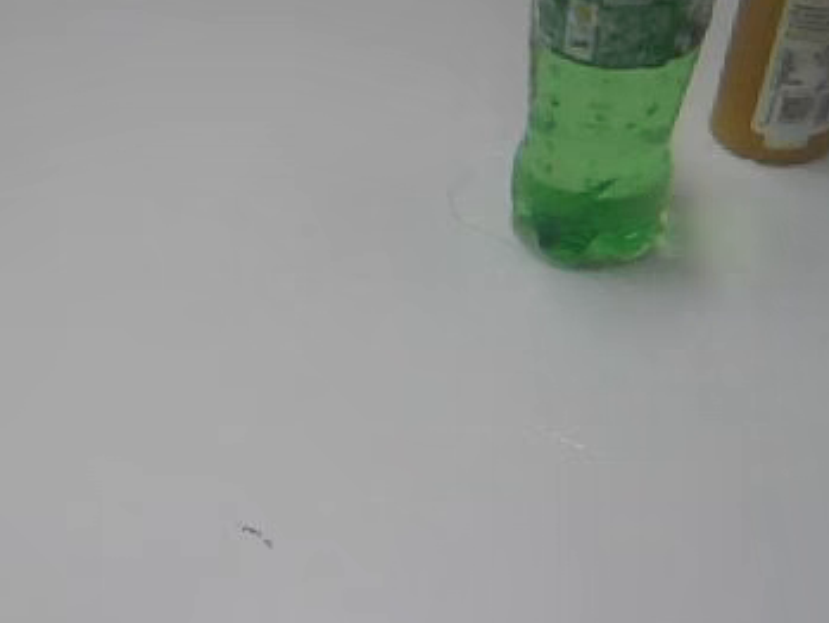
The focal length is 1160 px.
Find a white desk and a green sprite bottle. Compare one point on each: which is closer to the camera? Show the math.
White desk: at (129, 322), depth ~ 47.1 cm
Green sprite bottle: at (606, 96), depth ~ 40.4 cm
Compare the depths: 40.4 < 47.1
Closer: green sprite bottle
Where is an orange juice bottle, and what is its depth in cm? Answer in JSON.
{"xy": [813, 22], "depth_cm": 44.6}
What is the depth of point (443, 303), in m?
0.465
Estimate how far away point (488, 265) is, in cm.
47.6
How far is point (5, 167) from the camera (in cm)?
53.8
